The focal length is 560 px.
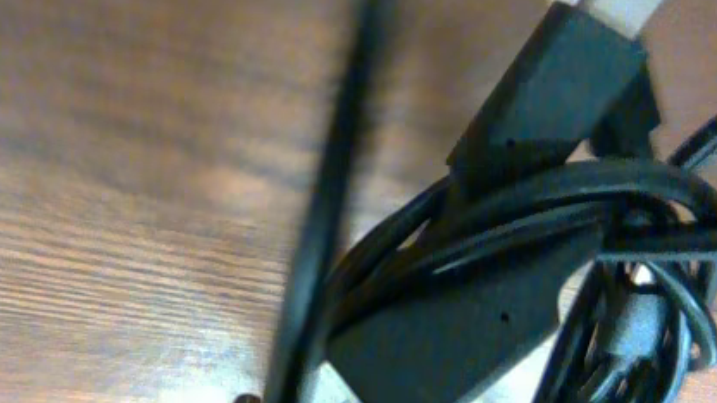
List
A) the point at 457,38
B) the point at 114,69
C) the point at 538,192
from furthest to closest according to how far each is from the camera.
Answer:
the point at 457,38 → the point at 114,69 → the point at 538,192

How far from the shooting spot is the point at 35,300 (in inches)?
4.51

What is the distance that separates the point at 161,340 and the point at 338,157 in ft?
0.200

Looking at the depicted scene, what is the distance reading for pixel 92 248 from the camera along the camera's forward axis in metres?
0.115

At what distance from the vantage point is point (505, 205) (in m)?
0.083

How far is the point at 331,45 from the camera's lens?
119 millimetres

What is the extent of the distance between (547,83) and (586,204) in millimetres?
18

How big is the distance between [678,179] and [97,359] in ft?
0.400

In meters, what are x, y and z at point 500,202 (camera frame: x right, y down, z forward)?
(0.020, 0.000, 0.083)

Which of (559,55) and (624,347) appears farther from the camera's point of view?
(624,347)

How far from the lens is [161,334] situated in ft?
0.424

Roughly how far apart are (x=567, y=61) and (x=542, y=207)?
0.021m

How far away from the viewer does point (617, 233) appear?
8.9 cm

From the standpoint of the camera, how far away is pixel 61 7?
0.319ft

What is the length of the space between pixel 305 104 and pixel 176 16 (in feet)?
0.104

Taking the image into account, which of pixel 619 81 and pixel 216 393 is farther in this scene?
pixel 216 393

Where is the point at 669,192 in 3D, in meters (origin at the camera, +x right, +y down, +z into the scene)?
(0.045, -0.001, 0.087)

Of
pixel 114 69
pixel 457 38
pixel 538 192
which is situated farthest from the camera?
pixel 457 38

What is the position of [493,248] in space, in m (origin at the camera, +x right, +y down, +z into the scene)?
(0.019, 0.007, 0.082)

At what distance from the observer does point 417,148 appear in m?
0.136

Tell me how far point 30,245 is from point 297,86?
6.6 cm

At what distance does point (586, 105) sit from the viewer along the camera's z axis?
3.38 inches

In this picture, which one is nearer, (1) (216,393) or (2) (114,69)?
(2) (114,69)
